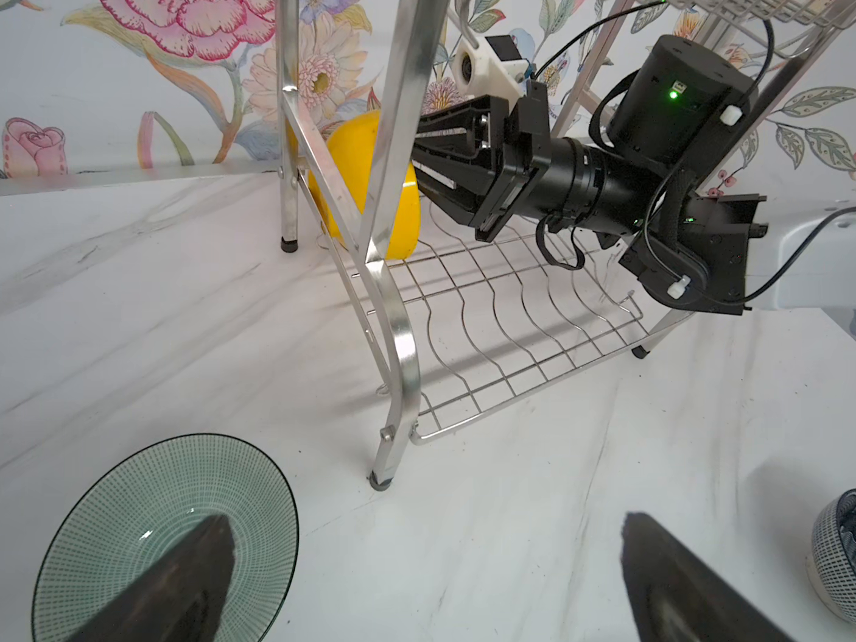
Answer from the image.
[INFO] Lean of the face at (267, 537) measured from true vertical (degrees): 33
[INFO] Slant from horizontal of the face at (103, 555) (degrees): 58
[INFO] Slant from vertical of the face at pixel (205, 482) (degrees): 35
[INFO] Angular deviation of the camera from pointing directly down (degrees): 38
